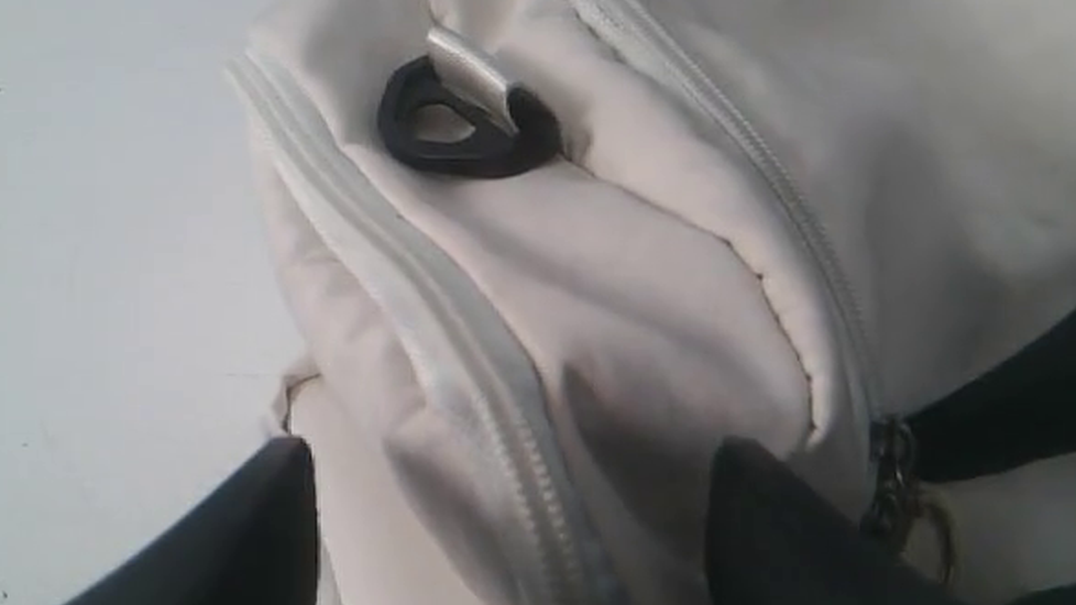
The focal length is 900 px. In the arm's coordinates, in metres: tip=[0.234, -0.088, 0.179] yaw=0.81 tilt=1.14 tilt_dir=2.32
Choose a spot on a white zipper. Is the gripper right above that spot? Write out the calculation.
White zipper: at (472, 365)
Spot straight below the gripper: (511, 518)
Offset right in the image ≈ -0.006 m
Offset up in the image ≈ 0.022 m
Image right, in the arm's axes = (cos(yaw), sin(yaw)) = (cos(0.81), sin(0.81)) = (0.689, 0.724)
Image up, in the arm's axes = (-sin(yaw), cos(yaw)) = (-0.724, 0.689)
Move = offset right × image right + offset up × image up = -0.006 × (0.689, 0.724) + 0.022 × (-0.724, 0.689) = (-0.020, 0.011) m
New position = tip + move = (0.234, -0.088) + (-0.020, 0.011) = (0.214, -0.077) m
Length of the move = √((-0.020)² + 0.011²) = 0.023 m
Lined up (within 0.02 m)? 0.023 ≥ 0.02, so no
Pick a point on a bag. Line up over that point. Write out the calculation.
Bag: at (666, 164)
Spot straight below the gripper: (511, 518)
Offset right in the image ≈ 0.031 m
Offset up in the image ≈ 0.075 m
Image right, in the arm's axes = (cos(yaw), sin(yaw)) = (cos(0.81), sin(0.81)) = (0.689, 0.724)
Image up, in the arm's axes = (-sin(yaw), cos(yaw)) = (-0.724, 0.689)
Move = offset right × image right + offset up × image up = 0.031 × (0.689, 0.724) + 0.075 × (-0.724, 0.689) = (-0.033, 0.074) m
New position = tip + move = (0.234, -0.088) + (-0.033, 0.074) = (0.201, -0.014) m
Length of the move = √((-0.033)² + 0.074²) = 0.081 m
Lined up before moving (within 0.02 m)? 0.081 ≥ 0.02, so no
